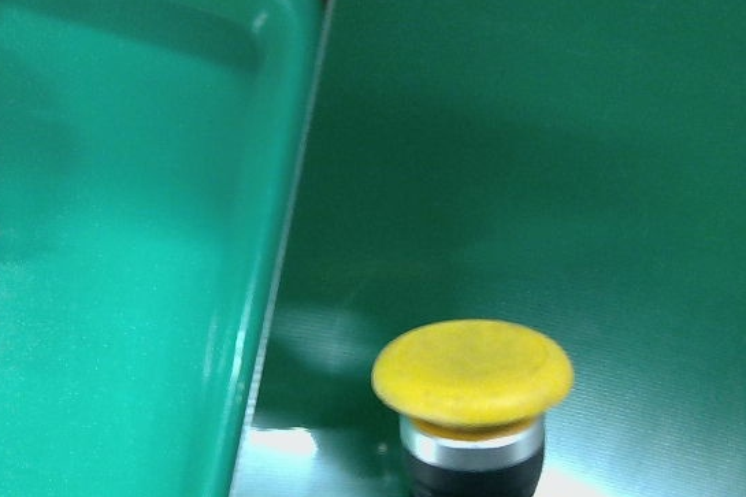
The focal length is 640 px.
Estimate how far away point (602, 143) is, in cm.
15.8
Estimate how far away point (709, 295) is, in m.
0.171
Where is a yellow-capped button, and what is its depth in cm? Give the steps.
Location: (457, 375)
Opposite edges: (372, 381), (572, 367)
Size in the image = √((572 - 372)² + (381 - 367)²) = 200 px
Physical size ≈ 4.1 cm
Depth = focal length · physical size / size in the image = 640 · 4.1 / 200 = 13.1 cm
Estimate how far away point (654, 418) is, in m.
0.178
